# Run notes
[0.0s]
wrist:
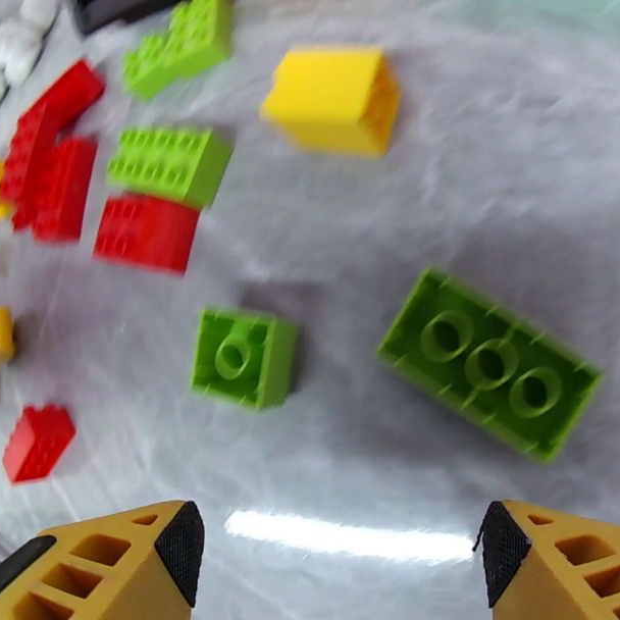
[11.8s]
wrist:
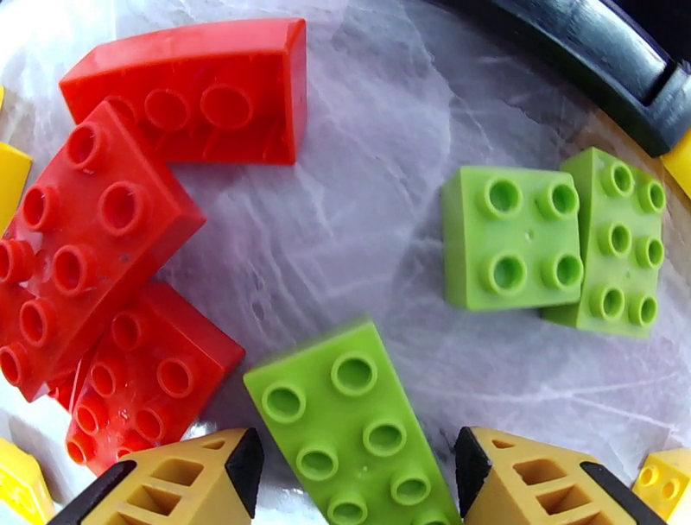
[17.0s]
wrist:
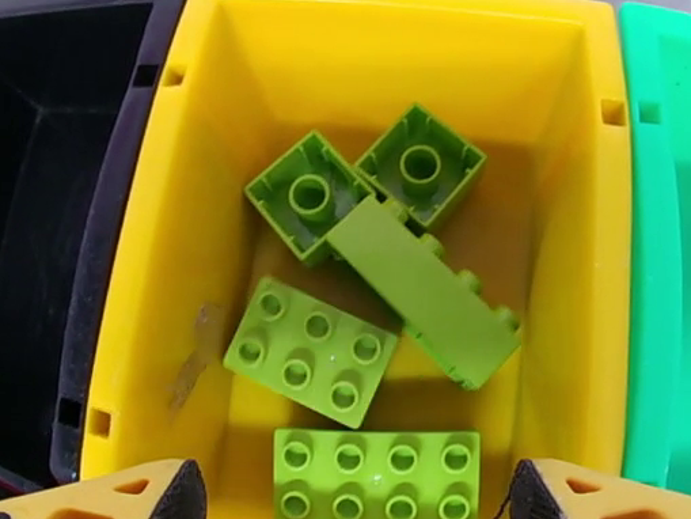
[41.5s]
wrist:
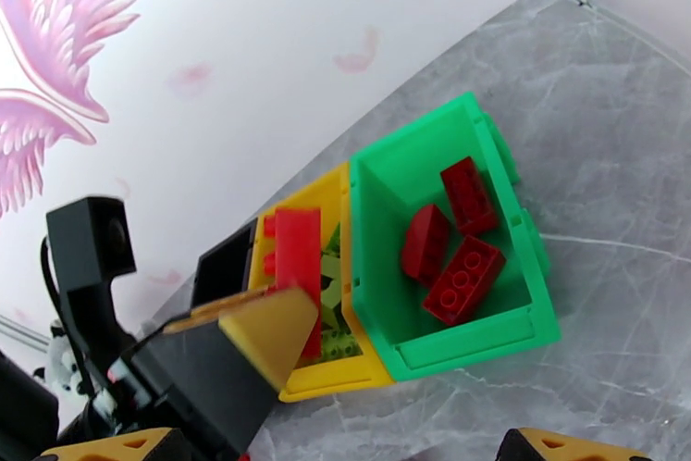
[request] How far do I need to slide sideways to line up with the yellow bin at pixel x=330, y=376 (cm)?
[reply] 0.9 centimeters left
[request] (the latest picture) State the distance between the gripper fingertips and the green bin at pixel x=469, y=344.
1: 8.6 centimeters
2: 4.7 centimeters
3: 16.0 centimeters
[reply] 3
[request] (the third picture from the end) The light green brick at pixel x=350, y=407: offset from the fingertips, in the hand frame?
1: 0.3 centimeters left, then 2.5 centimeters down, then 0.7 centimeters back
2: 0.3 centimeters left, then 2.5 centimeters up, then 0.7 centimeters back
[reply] 2
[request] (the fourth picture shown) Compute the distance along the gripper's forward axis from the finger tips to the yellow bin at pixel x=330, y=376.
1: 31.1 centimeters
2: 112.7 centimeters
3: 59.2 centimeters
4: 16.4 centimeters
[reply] 4
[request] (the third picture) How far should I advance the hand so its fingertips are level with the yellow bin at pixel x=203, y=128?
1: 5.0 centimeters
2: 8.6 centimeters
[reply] 2
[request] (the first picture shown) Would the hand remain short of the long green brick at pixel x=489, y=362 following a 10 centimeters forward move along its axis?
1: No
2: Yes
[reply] 1
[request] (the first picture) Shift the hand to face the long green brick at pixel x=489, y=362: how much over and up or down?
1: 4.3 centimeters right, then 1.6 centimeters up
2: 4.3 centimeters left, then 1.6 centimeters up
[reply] 1
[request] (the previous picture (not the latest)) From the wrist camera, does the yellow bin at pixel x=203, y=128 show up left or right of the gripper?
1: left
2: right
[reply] 1
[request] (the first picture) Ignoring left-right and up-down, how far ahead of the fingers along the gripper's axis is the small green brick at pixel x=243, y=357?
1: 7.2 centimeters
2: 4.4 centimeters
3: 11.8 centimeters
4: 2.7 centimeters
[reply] 1
